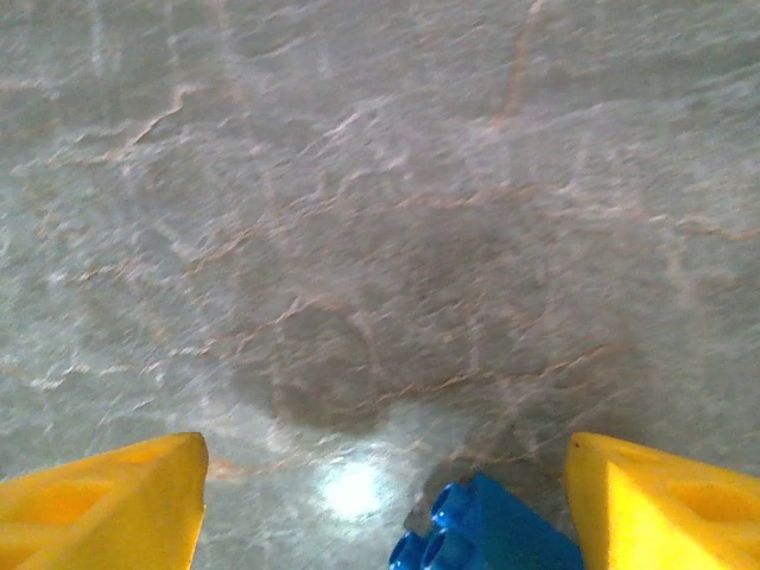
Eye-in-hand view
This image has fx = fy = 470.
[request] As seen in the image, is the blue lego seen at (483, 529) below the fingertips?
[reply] yes
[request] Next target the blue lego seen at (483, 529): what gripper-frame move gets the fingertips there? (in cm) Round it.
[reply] right 2, then down 1, then back 1
